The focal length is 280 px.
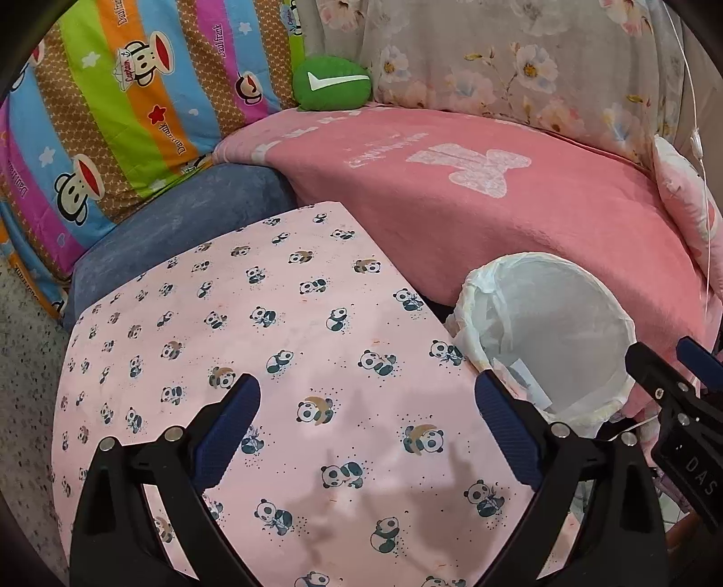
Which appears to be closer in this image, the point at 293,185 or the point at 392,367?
the point at 392,367

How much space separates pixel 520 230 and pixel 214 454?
0.430 m

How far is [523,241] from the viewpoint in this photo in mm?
367

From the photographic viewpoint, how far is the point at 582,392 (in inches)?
12.59

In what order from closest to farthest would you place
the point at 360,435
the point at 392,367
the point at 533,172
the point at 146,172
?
the point at 360,435 < the point at 392,367 < the point at 533,172 < the point at 146,172

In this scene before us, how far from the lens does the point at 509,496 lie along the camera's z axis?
0.537 feet

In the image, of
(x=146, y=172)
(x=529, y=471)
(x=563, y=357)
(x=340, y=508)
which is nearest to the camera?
(x=529, y=471)

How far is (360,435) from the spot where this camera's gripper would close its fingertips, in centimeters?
12.5

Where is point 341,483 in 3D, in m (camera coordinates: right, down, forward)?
(-0.022, 0.155, 0.192)

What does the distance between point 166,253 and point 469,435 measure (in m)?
0.687

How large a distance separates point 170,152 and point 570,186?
115.3 cm

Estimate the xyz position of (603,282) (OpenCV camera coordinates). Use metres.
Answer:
(0.341, -0.020, 0.296)

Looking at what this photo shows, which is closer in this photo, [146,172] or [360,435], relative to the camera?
[360,435]

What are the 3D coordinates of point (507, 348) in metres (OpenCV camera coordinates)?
(0.258, 0.097, 0.464)

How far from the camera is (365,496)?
0.600 feet

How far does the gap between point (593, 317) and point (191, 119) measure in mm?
1200

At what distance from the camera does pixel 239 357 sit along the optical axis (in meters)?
0.283

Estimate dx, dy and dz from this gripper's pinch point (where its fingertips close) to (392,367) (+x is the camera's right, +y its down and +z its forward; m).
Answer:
(0.024, 0.034, 0.133)

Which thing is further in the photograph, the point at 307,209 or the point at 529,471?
the point at 307,209

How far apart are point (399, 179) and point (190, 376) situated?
17.54 inches

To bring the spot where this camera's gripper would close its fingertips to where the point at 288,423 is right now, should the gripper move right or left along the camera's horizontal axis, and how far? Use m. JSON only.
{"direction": "left", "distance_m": 0.073}

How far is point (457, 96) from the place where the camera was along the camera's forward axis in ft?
2.665

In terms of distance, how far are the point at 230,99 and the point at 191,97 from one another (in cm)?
16.5

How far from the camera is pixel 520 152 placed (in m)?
0.542

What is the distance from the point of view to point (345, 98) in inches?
38.34

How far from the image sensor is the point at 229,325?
314 mm

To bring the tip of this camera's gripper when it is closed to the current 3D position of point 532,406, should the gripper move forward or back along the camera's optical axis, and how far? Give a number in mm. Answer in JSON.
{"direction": "back", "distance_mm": 50}
